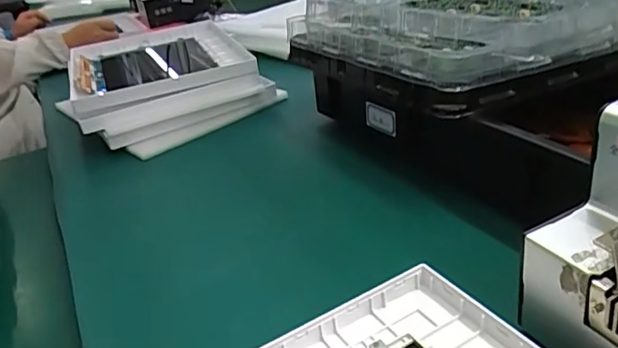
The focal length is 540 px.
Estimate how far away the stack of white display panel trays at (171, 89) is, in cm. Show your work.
Edge pixels: (55, 108), (256, 57)
Actual size ≈ 34.2 cm
Size in pixels = sqrt((256 - 55)^2 + (108 - 57)^2) = 207 px
Depth = focal length * actual size / size in pixels = 540 * 34.2 / 207 = 89.2 cm
